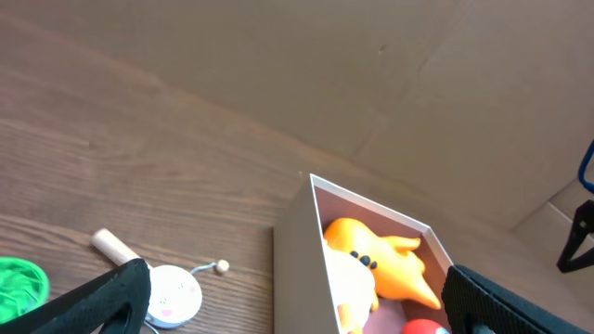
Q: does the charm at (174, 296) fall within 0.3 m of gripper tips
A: Yes
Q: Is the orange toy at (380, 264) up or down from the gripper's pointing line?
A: Down
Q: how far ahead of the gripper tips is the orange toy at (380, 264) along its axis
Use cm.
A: 18.7 cm
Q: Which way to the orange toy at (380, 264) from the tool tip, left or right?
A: Right
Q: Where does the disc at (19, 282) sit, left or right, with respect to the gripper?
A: Left
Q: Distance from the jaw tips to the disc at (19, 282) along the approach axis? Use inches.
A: 2.4 in
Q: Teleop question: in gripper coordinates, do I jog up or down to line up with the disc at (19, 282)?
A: Down
